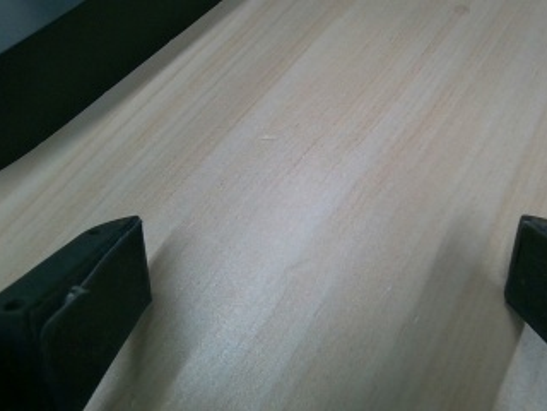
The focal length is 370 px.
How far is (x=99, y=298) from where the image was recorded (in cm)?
6.6

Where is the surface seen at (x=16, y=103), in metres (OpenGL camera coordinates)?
(-0.073, 0.029, -0.108)

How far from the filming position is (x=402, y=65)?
131 mm

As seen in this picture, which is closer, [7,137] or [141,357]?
[141,357]

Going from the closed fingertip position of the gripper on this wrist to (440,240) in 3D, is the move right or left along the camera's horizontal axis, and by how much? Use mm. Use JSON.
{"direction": "right", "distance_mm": 31}

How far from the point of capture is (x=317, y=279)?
3.81 inches

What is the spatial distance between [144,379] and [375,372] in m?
0.054

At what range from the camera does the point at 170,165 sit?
114 millimetres

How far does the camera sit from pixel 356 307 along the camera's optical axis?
0.306 feet

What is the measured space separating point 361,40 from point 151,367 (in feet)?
0.419

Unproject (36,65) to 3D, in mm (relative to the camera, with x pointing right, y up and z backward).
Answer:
(-67, 40, -107)

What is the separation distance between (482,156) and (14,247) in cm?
13.9

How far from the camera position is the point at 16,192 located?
11.1 centimetres

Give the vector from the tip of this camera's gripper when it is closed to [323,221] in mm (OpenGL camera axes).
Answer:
(-1, 2, 8)

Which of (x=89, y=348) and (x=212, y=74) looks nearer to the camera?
(x=89, y=348)

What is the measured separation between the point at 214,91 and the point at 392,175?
0.065m

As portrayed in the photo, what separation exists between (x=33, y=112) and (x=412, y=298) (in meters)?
0.121

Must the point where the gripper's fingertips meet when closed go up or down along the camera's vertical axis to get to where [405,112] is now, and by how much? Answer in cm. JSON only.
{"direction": "up", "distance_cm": 3.7}

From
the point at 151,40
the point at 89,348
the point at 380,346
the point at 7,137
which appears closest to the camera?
the point at 89,348

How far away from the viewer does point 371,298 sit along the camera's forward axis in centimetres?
9.4

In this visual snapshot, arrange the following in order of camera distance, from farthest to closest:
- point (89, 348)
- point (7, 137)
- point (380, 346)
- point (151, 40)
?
point (151, 40) → point (7, 137) → point (380, 346) → point (89, 348)

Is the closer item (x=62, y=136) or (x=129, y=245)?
(x=129, y=245)

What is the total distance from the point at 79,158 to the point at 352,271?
3.49 inches

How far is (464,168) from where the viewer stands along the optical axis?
111mm

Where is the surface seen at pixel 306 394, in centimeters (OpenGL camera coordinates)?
(0.8, -4.4, -8.5)

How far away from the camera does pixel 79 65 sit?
0.381 ft

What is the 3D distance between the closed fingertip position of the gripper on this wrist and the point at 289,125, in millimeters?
35
